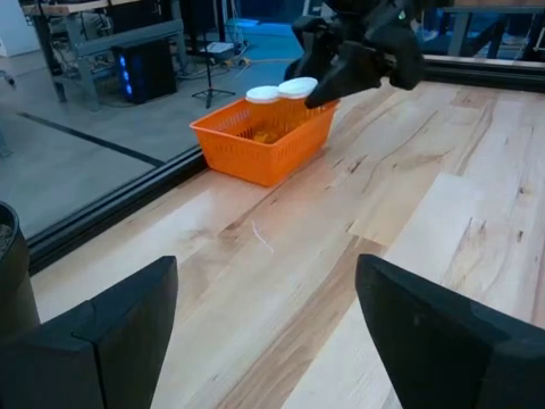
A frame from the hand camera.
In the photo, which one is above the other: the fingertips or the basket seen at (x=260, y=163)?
In the photo, the basket seen at (x=260, y=163) is above the fingertips.
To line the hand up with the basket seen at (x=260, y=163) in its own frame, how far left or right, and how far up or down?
The alignment correction needed for the basket seen at (x=260, y=163) in the gripper's own frame is 13 mm right and 28 mm down.
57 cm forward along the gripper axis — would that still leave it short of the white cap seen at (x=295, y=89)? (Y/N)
N
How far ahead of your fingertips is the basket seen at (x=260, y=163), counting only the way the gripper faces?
Something like 270 mm.
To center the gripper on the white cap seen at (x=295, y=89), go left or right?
Right for the white cap seen at (x=295, y=89).
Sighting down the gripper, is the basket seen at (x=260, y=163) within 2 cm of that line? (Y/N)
N
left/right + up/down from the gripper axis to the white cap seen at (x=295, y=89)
The gripper should go 54 mm right and 42 mm up.
